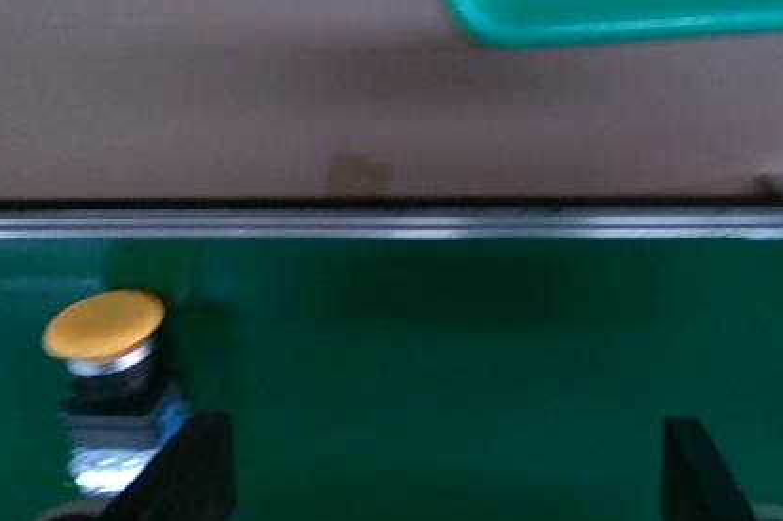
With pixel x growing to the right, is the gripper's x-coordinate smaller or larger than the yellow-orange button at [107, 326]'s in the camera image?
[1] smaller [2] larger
2
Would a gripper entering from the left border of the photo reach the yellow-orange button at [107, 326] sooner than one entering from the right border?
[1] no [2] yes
2
